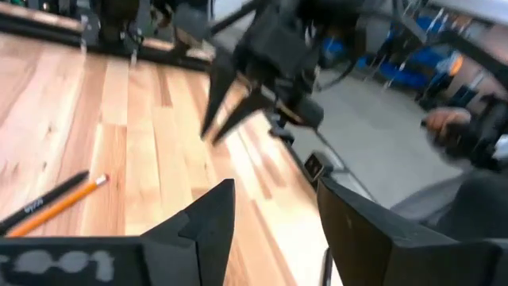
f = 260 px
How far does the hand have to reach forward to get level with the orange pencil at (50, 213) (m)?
~0.137 metres
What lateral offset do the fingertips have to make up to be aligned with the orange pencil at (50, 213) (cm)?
23.4 centimetres to the left
